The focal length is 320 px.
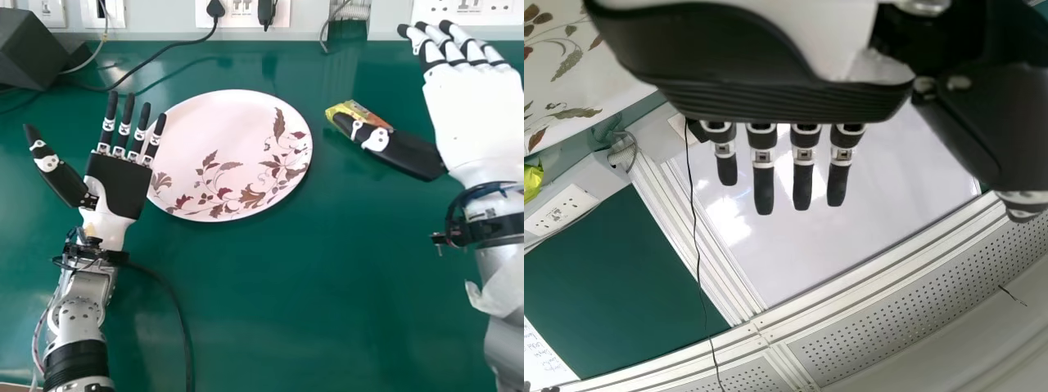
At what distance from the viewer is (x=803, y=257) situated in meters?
0.715

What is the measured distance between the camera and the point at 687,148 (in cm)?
60.8

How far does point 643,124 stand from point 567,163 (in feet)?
0.554

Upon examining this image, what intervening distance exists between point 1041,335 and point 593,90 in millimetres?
989

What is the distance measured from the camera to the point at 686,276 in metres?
0.693

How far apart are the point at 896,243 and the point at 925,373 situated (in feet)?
1.200

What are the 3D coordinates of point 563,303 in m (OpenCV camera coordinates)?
(-0.596, 0.306, 0.670)

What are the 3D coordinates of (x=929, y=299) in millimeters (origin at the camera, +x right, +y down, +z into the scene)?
(362, 299, 775)

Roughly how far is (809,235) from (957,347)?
1.695ft

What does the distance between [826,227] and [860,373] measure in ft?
1.547

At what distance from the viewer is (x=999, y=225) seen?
747 millimetres

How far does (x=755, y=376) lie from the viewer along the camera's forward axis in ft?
2.561

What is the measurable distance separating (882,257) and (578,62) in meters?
0.700

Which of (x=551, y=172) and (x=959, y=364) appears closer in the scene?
(x=551, y=172)

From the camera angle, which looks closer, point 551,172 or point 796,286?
point 551,172

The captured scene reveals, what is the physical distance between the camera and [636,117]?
0.568m

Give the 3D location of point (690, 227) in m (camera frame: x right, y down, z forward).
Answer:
(-0.222, 0.088, 0.673)

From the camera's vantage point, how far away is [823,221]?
698 millimetres

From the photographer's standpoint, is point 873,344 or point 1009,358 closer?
point 1009,358

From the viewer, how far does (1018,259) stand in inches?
31.20

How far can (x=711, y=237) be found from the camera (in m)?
0.678
